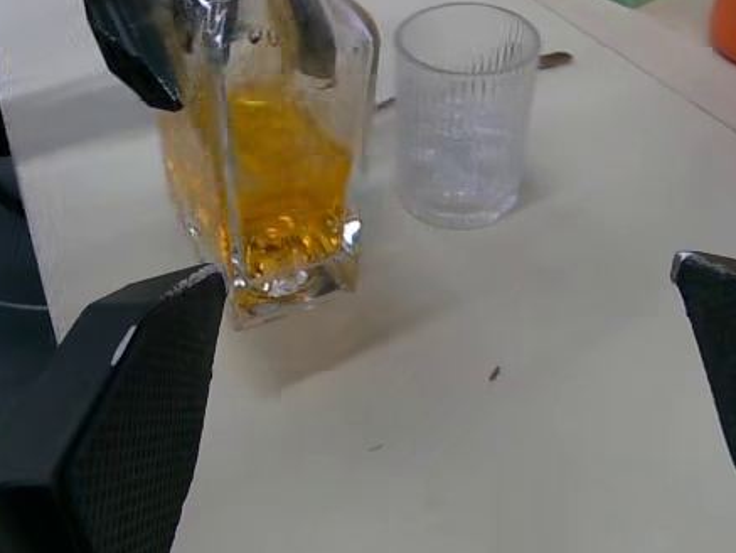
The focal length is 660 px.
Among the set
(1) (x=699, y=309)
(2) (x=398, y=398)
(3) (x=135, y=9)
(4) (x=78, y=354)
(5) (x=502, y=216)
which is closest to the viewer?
(4) (x=78, y=354)

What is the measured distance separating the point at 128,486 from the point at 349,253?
9.73 inches

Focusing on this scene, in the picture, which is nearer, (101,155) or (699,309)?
(699,309)

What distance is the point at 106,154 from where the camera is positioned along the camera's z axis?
389 mm

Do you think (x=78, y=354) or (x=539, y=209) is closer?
(x=78, y=354)

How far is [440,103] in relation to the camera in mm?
289

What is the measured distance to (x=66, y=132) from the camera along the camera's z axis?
1.325ft

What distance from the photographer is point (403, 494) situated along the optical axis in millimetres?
251

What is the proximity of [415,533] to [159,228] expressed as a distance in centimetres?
20.1

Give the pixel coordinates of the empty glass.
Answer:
[464, 112]

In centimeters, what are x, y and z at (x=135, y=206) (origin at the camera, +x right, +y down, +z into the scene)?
(-12.5, -3.8, 35.8)

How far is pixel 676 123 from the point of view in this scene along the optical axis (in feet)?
1.303

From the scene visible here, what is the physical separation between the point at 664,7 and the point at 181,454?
21.16 inches

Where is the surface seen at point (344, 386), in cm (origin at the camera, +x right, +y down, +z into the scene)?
(-1.0, 4.6, 28.3)

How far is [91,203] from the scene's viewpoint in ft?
1.184

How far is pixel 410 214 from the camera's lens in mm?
353

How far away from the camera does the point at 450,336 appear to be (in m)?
0.299

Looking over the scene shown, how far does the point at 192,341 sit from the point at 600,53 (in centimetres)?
44.2
